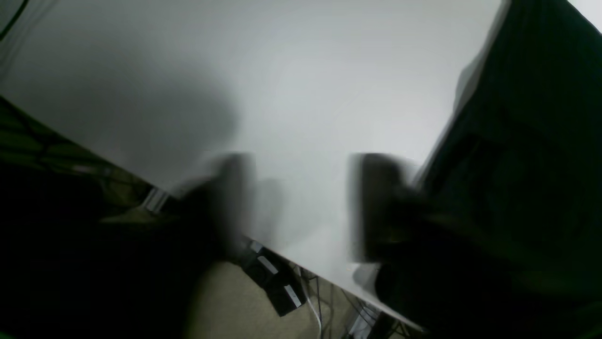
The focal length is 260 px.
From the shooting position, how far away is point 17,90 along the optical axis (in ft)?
0.656

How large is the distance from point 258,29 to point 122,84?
11.6 centimetres

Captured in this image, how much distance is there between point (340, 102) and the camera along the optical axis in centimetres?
19.8

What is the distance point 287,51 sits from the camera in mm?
200

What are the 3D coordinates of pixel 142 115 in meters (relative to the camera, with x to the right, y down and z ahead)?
(-0.128, -0.044, 0.198)

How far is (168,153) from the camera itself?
0.643 feet

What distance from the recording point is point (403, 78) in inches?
7.81

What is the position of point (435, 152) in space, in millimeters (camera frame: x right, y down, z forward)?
(99, -15, 195)

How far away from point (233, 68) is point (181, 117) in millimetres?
55

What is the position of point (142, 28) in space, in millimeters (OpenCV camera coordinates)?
(-131, -115, 203)

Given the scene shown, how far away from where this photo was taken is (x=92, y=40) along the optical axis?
7.99 inches

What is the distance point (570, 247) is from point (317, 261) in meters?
0.200

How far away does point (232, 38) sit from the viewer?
0.661 ft

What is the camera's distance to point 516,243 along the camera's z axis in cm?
19.6

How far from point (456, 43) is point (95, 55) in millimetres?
288

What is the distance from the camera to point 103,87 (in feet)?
0.655

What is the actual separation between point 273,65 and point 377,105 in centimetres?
8.7
